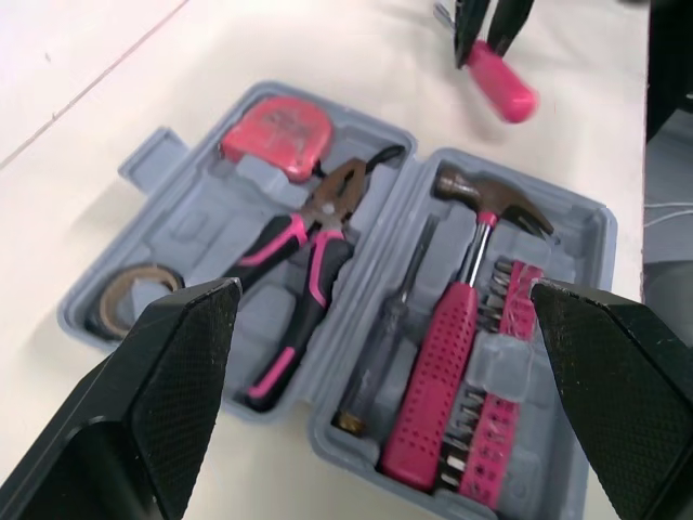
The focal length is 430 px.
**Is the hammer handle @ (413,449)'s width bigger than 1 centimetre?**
yes

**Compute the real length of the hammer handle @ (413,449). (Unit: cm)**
Probably 10.1 centimetres.

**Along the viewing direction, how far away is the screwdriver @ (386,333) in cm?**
About 21.3 centimetres.

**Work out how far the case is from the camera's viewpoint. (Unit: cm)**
The case sits about 24.6 centimetres away.

